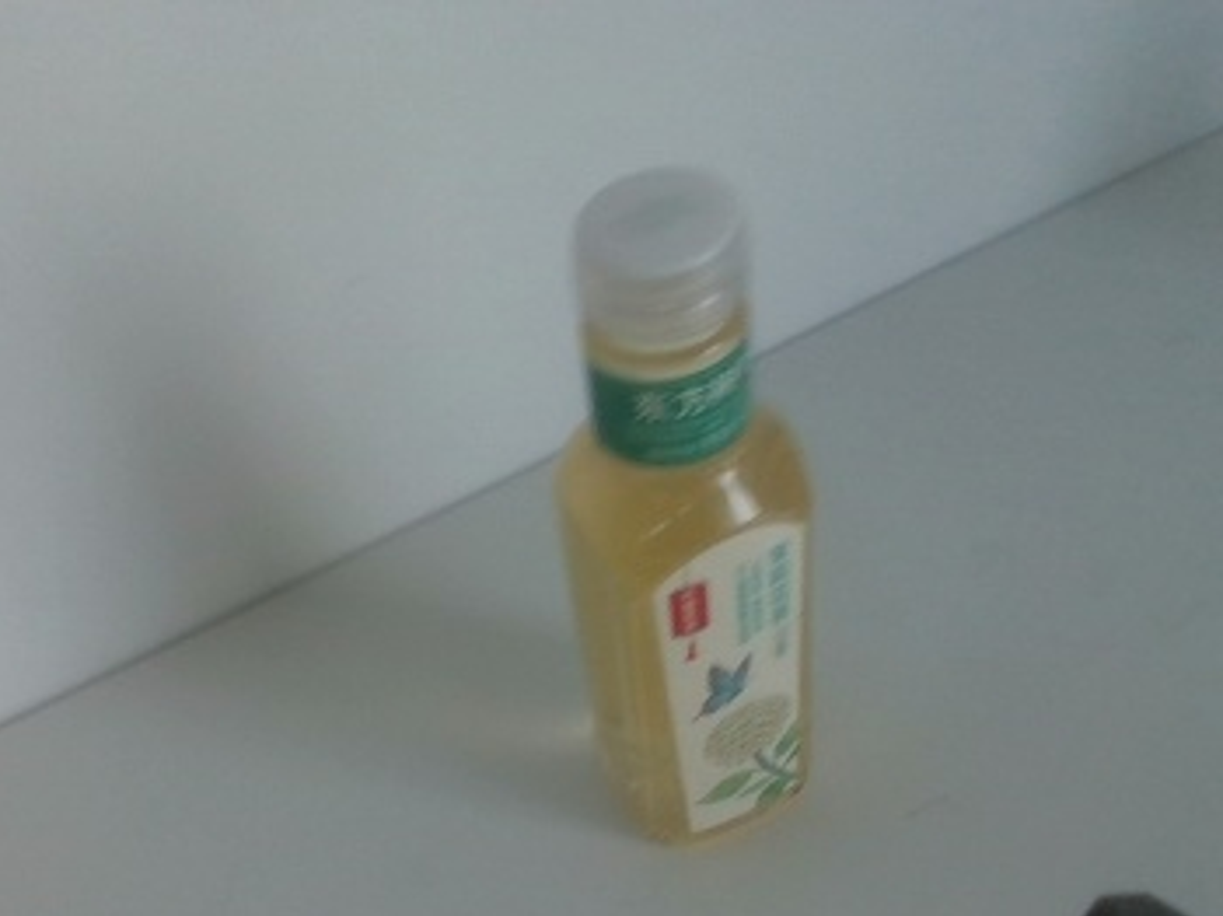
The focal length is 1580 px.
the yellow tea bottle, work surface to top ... 8 in
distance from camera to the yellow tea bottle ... 15 in
